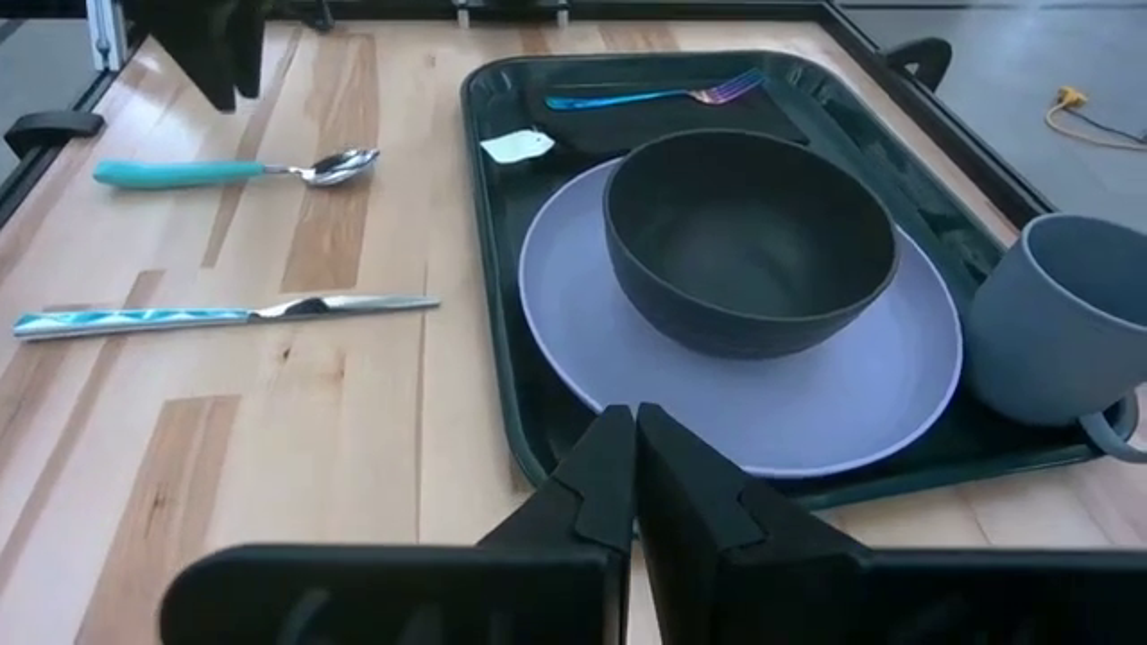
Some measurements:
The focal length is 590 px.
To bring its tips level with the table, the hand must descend 172 mm.
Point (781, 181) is 68 mm above the table.
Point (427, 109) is 0 mm above the table.
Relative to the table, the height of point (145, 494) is 0 mm.
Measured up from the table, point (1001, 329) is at 53 mm.
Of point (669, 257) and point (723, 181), point (723, 181) is higher.
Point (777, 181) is 67 mm above the table.
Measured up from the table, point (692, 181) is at 62 mm.
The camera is 266 mm above the table.
